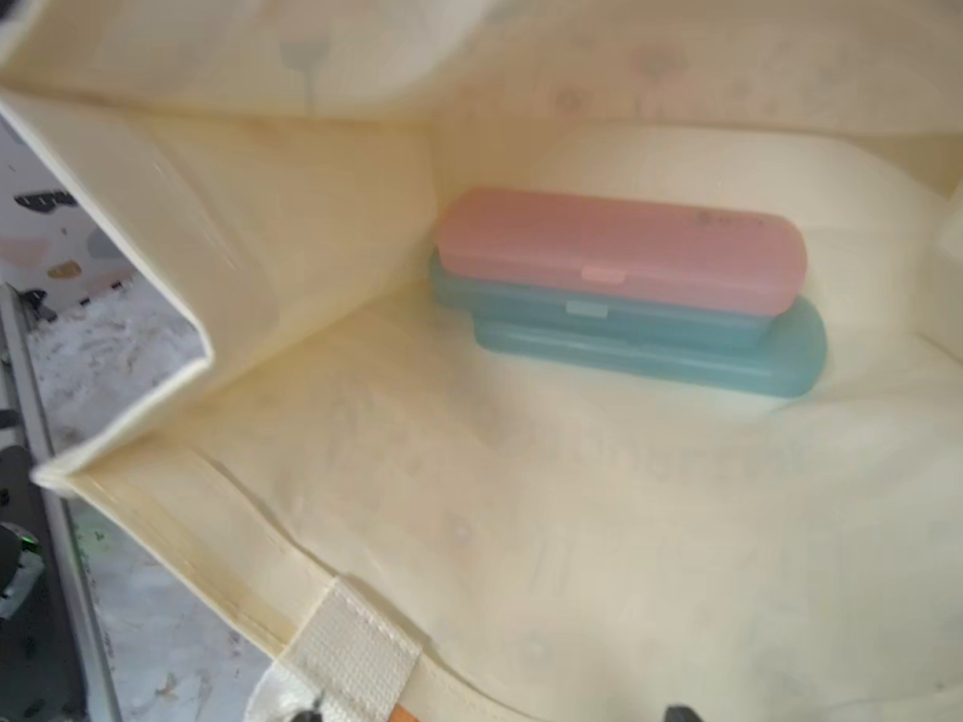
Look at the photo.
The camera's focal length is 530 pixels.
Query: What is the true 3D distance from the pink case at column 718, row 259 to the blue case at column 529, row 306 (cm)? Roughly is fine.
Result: 10 cm.
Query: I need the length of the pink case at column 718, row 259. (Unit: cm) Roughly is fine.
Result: 20 cm.
